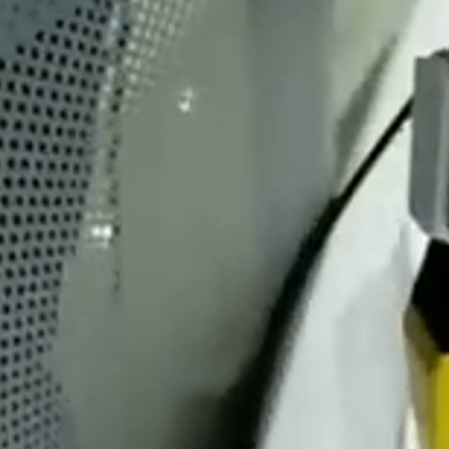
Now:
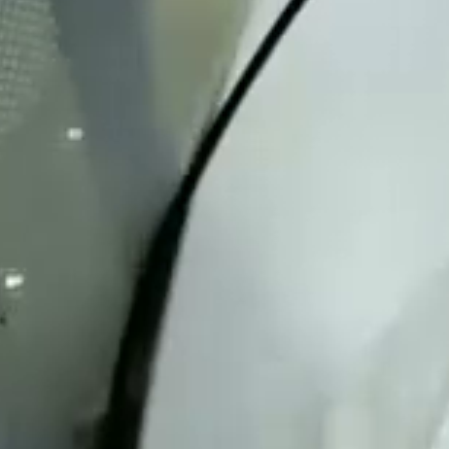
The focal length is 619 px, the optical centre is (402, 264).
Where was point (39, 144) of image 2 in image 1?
[207, 115]
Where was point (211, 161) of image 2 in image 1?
[359, 160]
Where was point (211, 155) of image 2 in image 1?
[360, 154]
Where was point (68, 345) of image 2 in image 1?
[197, 320]
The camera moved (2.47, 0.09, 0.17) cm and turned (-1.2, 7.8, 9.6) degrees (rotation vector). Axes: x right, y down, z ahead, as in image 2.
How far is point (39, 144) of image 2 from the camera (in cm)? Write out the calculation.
Same point in image 1: (207, 115)
Lens distortion: too large to triangulate
Depth ≈ 18.1 cm
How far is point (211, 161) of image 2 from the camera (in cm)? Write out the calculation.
Same point in image 1: (359, 160)
Lens distortion: too large to triangulate
Depth ≈ 29.9 cm
